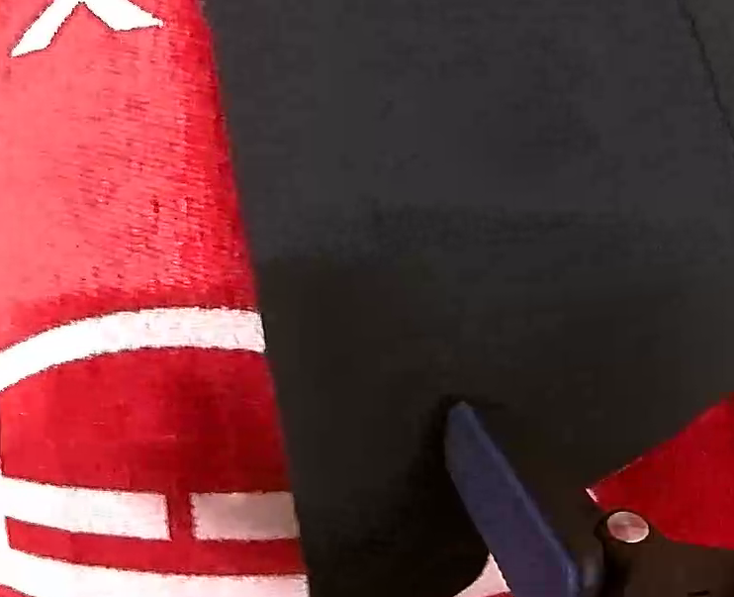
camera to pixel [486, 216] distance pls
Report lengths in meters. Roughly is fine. About 0.15m.
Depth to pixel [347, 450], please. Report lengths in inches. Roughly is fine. About 5in.
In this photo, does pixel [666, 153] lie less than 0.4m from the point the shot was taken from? Yes.
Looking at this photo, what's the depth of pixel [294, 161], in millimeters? About 143mm.
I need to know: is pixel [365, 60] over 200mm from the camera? No.
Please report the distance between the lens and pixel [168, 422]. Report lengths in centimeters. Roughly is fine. About 19cm.
